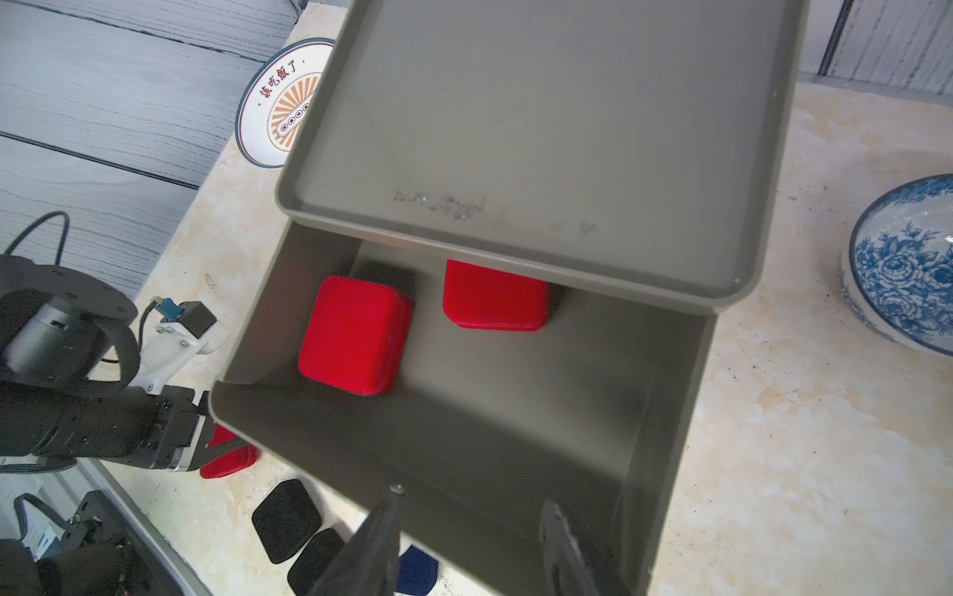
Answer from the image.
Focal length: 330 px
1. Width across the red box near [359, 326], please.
About 2.1 in, judging by the image.
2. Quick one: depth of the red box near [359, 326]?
About 7.1 in.
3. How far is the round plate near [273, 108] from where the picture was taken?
19.5 in.
